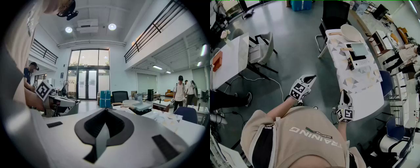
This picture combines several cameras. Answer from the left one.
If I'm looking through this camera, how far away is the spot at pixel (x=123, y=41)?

Depth: 138.8 in.

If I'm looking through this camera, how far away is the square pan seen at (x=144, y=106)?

Depth: 20.3 in.

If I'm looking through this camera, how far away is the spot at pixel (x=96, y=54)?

Depth: 160.0 in.

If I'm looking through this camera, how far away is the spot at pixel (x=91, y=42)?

Depth: 136.1 in.

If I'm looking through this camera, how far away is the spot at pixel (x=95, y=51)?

Depth: 160.5 in.

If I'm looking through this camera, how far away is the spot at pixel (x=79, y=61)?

Depth: 151.5 in.

